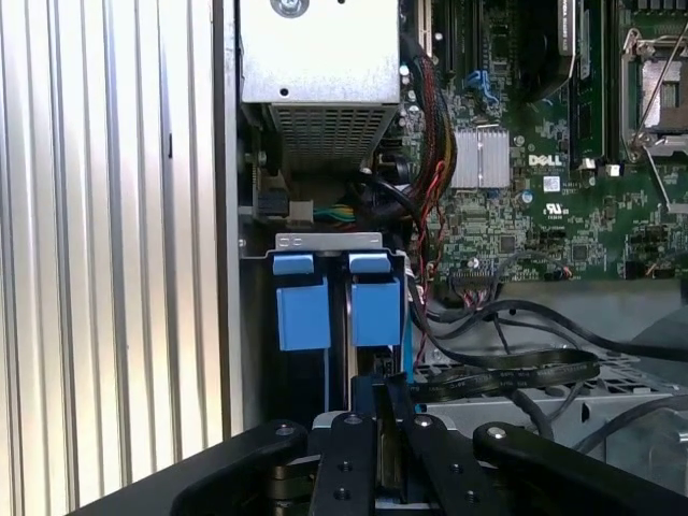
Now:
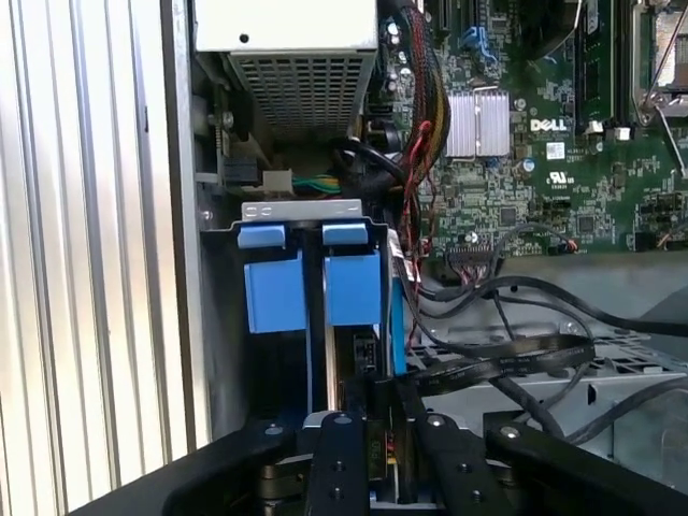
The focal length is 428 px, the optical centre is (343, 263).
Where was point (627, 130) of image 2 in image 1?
[617, 167]
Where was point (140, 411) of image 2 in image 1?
[154, 423]
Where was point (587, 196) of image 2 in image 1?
[581, 226]
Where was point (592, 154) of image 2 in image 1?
[585, 187]
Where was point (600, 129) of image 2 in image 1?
[592, 166]
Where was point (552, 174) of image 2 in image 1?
[548, 206]
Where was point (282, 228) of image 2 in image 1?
[311, 257]
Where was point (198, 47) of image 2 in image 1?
[244, 99]
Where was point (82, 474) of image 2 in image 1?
[96, 484]
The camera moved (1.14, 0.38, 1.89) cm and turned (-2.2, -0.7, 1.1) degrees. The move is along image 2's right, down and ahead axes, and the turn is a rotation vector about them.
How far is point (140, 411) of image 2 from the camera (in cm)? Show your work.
In image 1: (154, 423)
Lens distortion: small
Without the rotation = (154, 423) rotated by (2.2, 0.7, -1.1) degrees = (166, 407)
Disparity in x = 166 - 140 = 26 px
Pixels from centre = 166 - 343 = -177 px
Depth = (focal length * move right - pixels from centre * move ahead) / disparity = (428 * 1.14 - (-177) * 1.89) / 26 = (487.92 - (-334.53)) / 26 = 822.45 / 26 = 31.6 cm
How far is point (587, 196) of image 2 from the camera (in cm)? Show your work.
In image 1: (581, 226)
Lens distortion: small
Without the rotation = (581, 226) rotated by (2.2, 0.7, -1.1) degrees = (588, 204)
Disparity in y = 204 - 196 = 8 px, too small to triangulate
Depth ~ 30.3 cm
